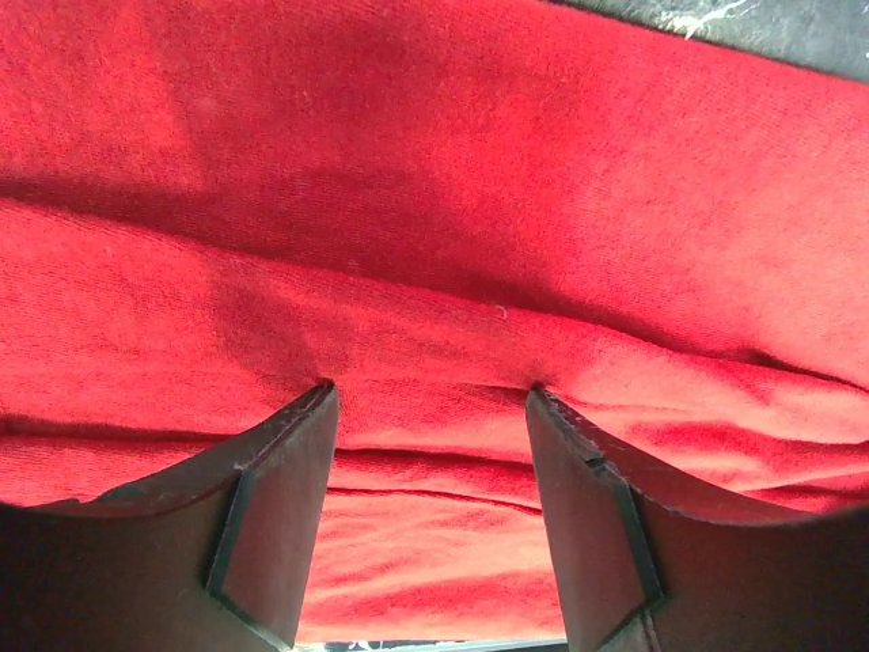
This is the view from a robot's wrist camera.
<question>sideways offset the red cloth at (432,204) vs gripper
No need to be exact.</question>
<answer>Right 1 mm.</answer>
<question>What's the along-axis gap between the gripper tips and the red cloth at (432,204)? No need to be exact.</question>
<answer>16 mm.</answer>
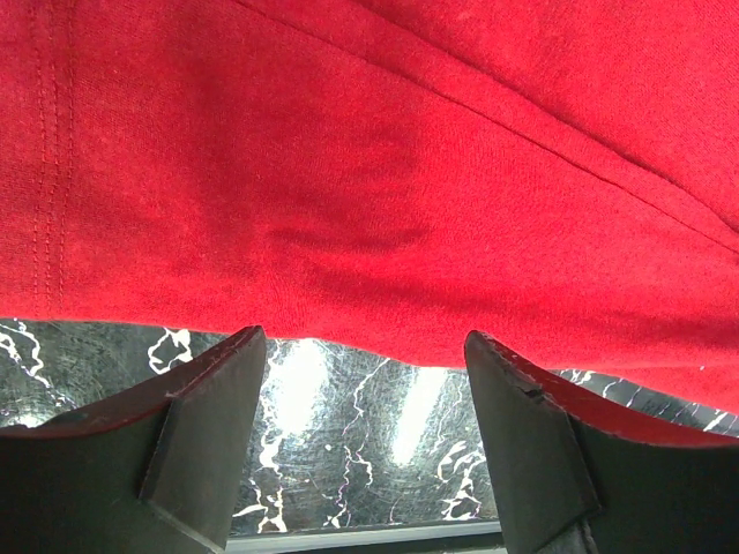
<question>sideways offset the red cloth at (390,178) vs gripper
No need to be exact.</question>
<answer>Right 8 mm.</answer>
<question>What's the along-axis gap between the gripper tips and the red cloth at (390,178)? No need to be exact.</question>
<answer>45 mm.</answer>
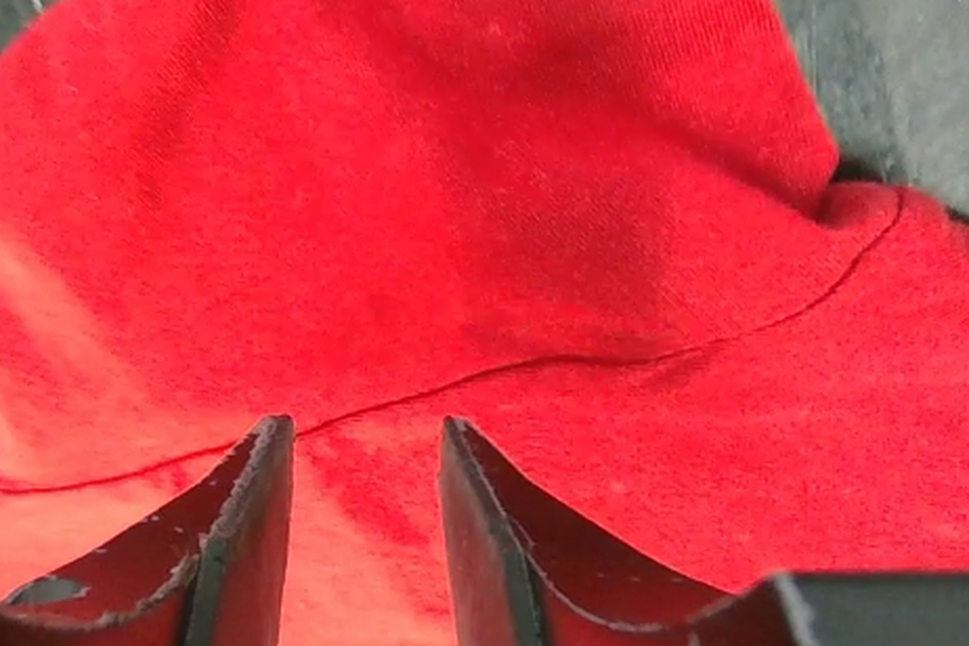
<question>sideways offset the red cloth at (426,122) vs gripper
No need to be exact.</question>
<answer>Right 11 mm.</answer>
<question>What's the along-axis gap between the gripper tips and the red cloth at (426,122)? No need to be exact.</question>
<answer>35 mm.</answer>
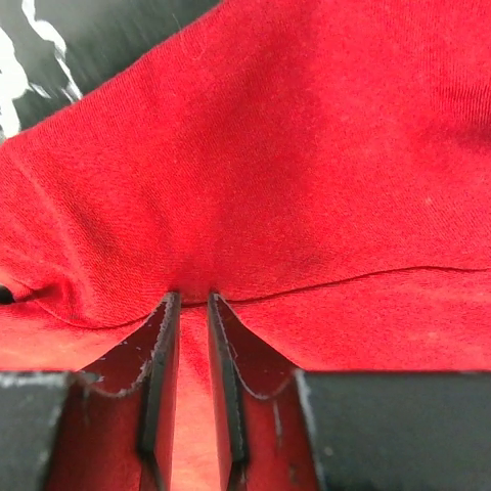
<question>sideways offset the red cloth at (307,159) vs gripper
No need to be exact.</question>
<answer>Right 37 mm.</answer>
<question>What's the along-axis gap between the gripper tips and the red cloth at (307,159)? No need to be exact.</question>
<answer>21 mm.</answer>
